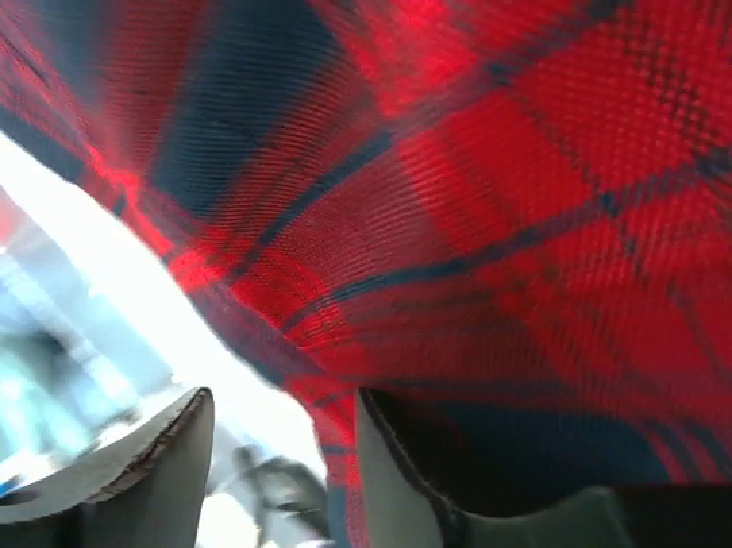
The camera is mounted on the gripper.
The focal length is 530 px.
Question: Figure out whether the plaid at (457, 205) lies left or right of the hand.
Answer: right

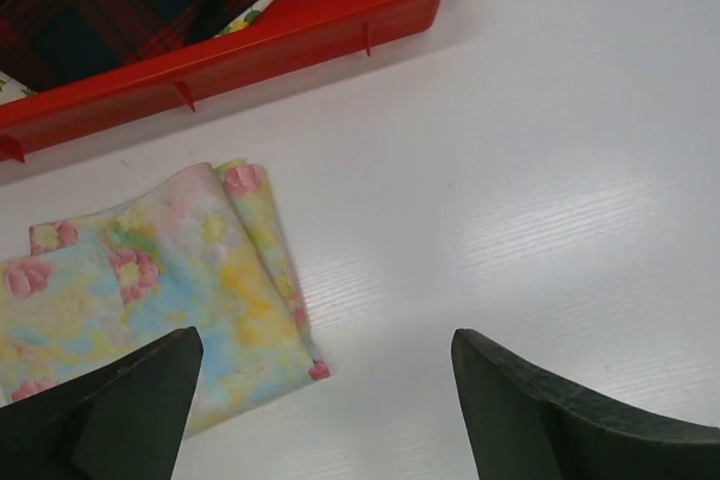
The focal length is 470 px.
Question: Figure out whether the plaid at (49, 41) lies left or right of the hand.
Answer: left

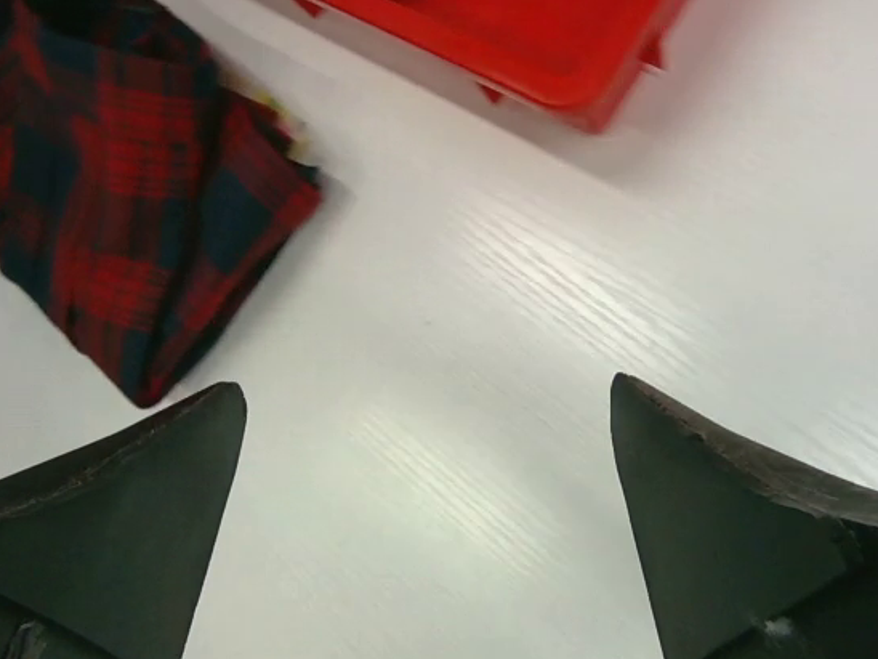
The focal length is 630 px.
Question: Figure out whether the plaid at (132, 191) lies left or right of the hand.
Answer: left

